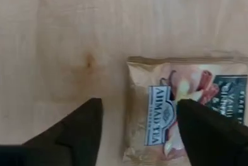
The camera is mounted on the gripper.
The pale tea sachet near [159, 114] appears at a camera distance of eleven centimetres.
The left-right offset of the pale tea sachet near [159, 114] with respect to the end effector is one centimetre right.
